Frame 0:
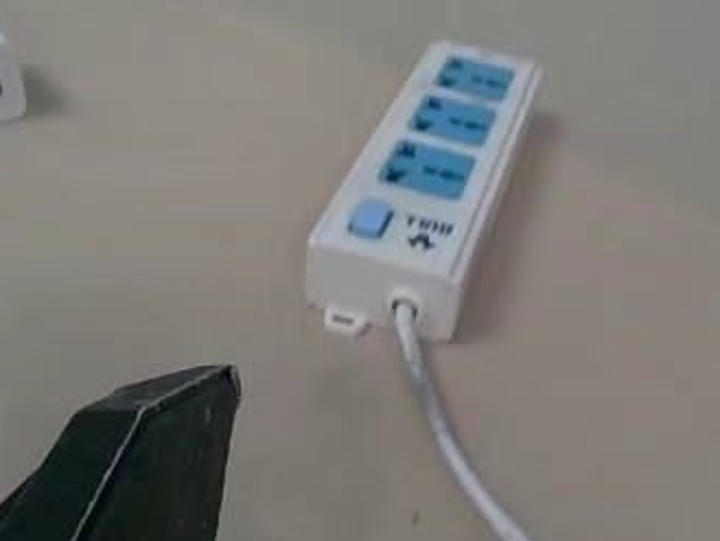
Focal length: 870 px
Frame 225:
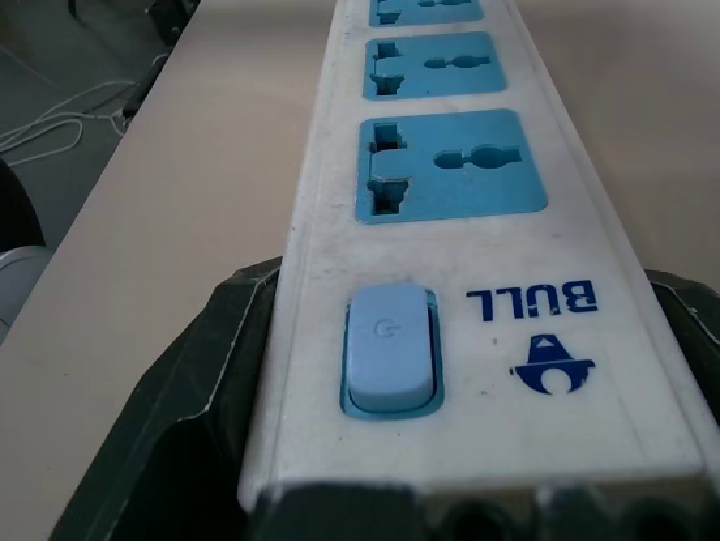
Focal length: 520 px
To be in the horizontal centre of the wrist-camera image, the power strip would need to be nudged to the left.
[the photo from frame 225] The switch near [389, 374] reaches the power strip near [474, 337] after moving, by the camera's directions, 0.01 m right, 0.00 m up and 0.00 m forward.
